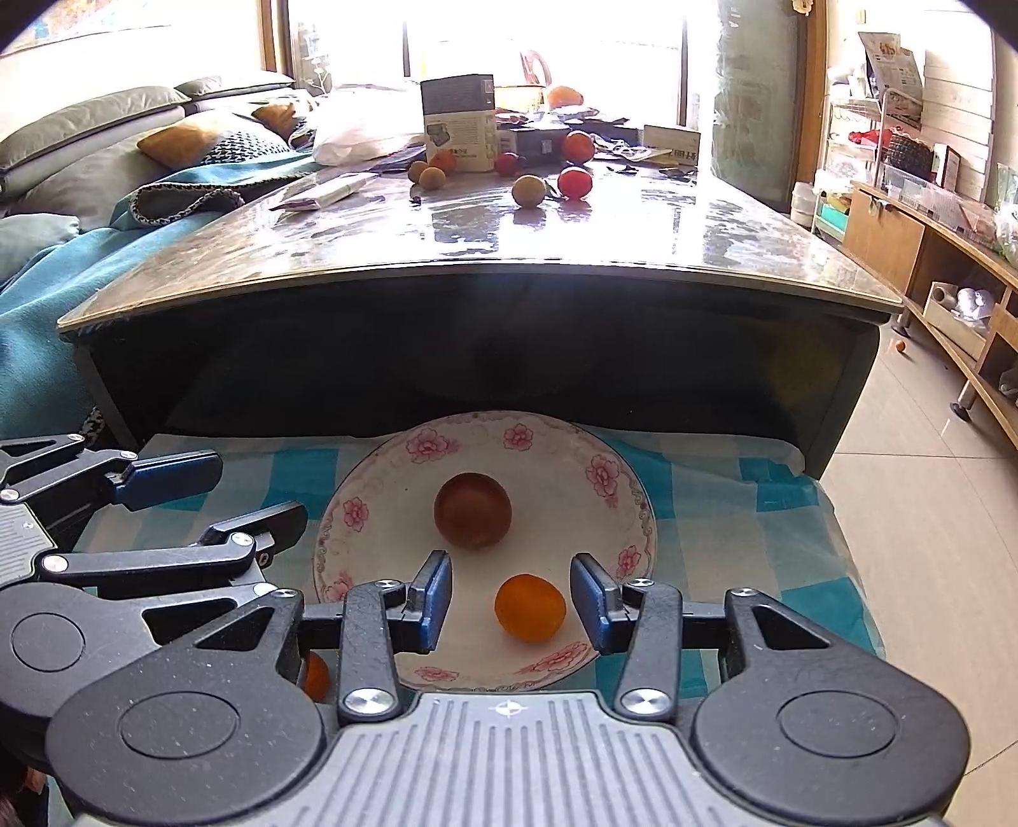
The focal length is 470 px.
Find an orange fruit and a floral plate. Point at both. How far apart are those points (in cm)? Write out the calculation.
Orange fruit: at (530, 606), depth ≈ 21.3 cm
Floral plate: at (621, 503), depth ≈ 26.0 cm
Gap across the image ≈ 6.9 cm
Depth gap = 26.0 - 21.3 = 4.7 cm
Total distance = sqrt(gap across the image^2 + depth gap^2) = sqrt(6.9^2 + 4.7^2) = 8.3 cm
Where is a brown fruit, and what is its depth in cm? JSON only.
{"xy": [473, 511], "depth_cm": 24.9}
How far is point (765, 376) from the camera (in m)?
0.273
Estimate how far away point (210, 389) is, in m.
0.314
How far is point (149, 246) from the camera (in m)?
0.423
